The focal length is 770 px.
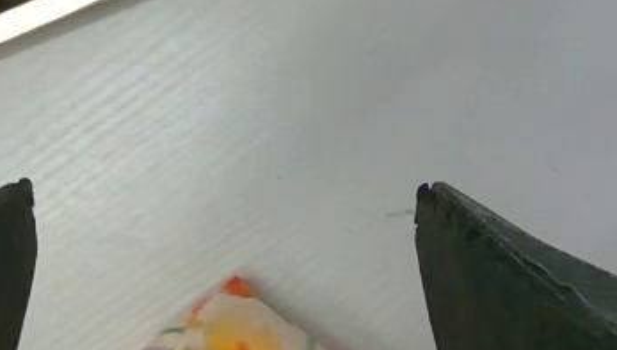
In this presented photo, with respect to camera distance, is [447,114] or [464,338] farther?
[447,114]

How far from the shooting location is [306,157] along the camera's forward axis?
27.4 cm

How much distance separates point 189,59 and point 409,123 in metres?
0.083

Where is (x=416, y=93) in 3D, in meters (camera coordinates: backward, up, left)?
(-0.271, 0.029, -0.037)

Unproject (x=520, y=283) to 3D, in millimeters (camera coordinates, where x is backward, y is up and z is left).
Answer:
(-100, -13, -26)

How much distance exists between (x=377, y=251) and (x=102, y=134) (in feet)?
0.358

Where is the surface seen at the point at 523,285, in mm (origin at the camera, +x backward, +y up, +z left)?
(-99, -13, -26)

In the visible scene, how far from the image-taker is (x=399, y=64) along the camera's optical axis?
0.273m

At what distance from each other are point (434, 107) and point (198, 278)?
0.335 feet

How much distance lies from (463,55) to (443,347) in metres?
0.156

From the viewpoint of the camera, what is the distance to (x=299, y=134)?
0.900 ft

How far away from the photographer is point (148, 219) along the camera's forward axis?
27.8cm

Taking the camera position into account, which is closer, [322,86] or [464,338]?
[464,338]

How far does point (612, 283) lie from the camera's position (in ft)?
0.330

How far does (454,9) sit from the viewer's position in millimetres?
272

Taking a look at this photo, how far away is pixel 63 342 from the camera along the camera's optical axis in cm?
27.8

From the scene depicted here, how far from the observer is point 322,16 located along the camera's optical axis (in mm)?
277

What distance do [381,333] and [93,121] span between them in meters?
0.129

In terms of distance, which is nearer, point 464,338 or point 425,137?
point 464,338

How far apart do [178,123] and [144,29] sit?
0.039 m

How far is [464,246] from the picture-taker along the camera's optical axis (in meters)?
0.121
